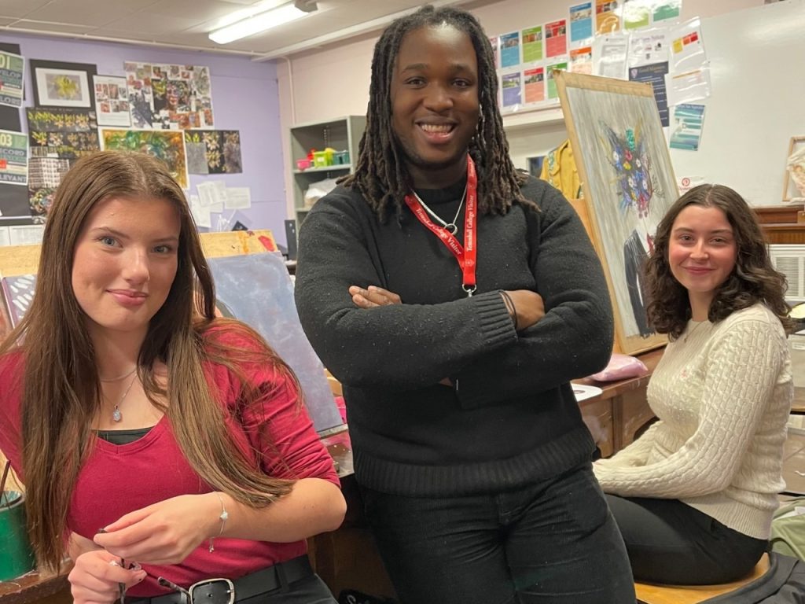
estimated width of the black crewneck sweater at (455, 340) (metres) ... 0.56
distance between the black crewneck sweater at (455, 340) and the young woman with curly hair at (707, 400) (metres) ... 0.58
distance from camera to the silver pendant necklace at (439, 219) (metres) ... 1.72
